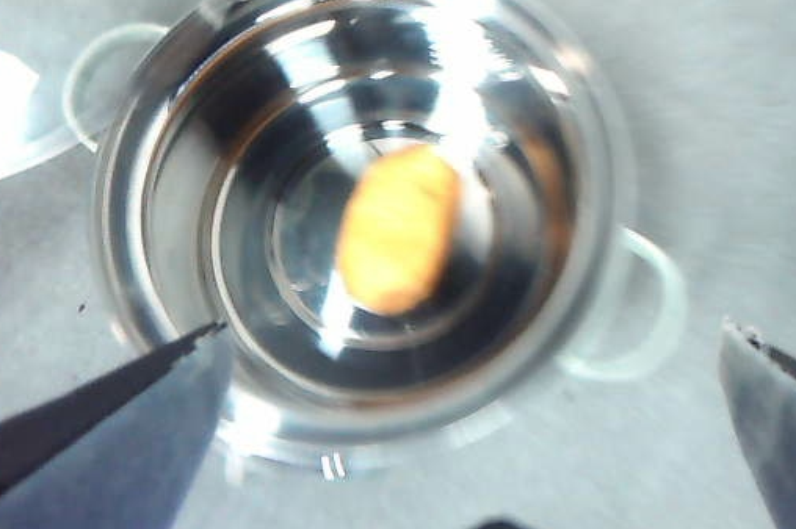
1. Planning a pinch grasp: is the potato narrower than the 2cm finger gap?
Nope.
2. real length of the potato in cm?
8.9
